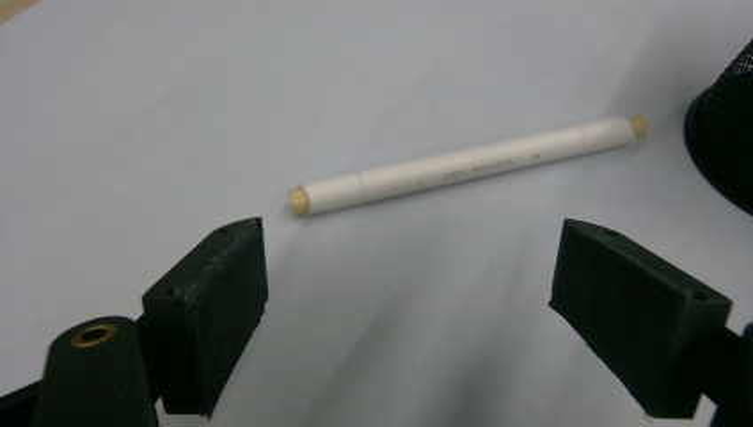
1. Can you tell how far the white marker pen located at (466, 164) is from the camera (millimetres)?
153
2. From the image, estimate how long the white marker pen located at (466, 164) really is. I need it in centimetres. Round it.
15
